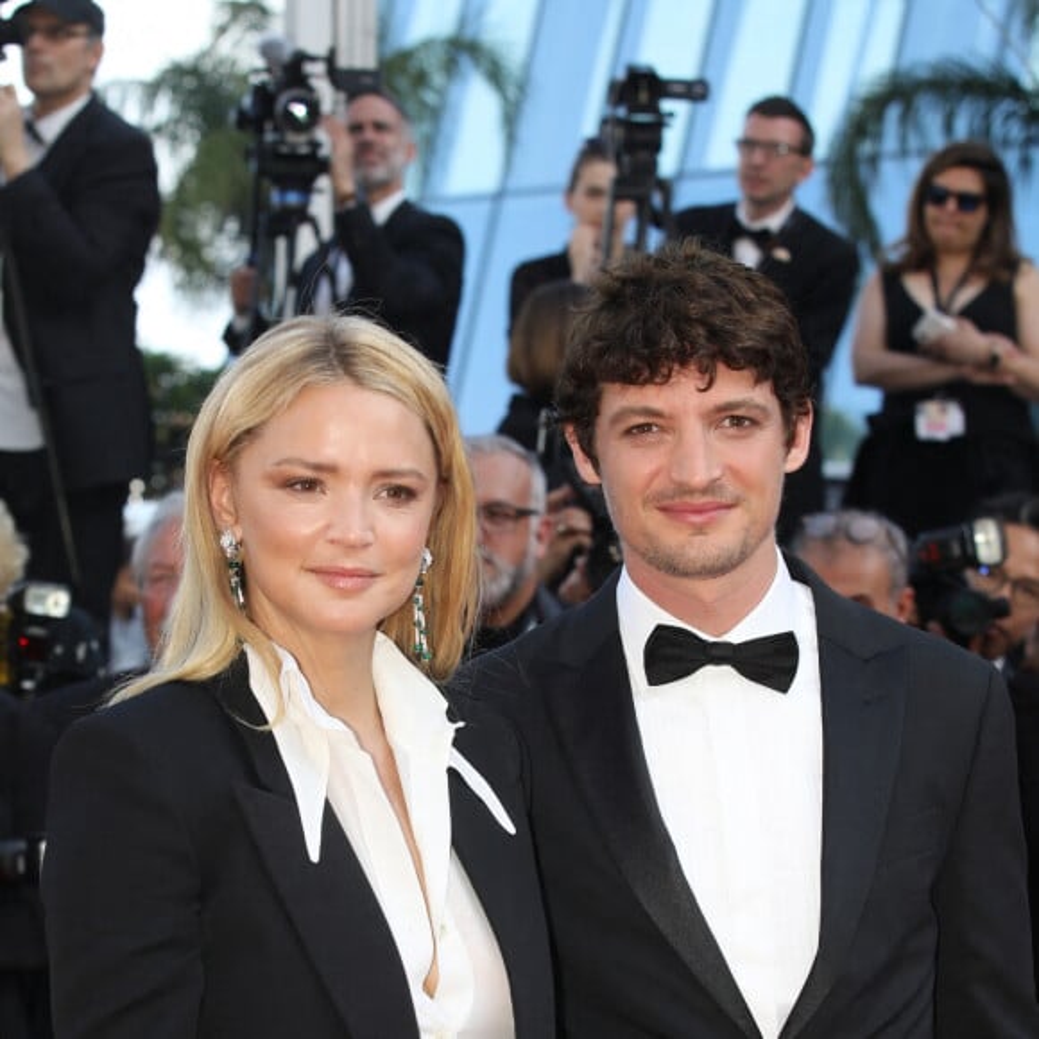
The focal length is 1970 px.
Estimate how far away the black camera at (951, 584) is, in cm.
464.5
